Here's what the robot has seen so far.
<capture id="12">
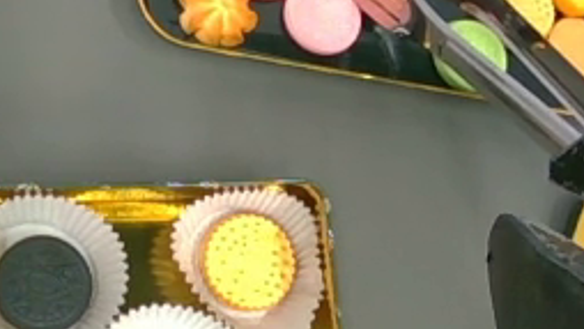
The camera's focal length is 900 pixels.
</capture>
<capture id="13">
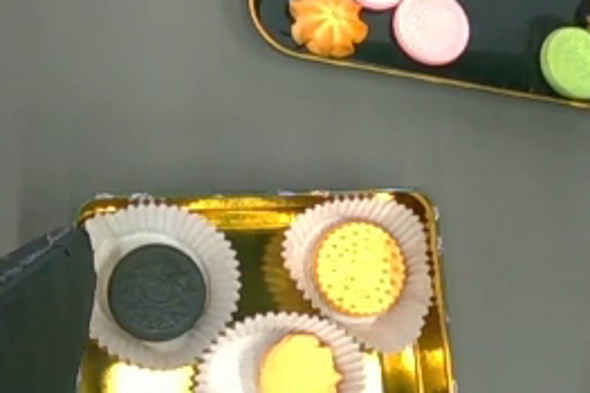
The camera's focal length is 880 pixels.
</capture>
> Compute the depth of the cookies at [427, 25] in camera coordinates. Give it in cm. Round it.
50
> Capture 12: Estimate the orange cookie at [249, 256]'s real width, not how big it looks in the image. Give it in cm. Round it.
5
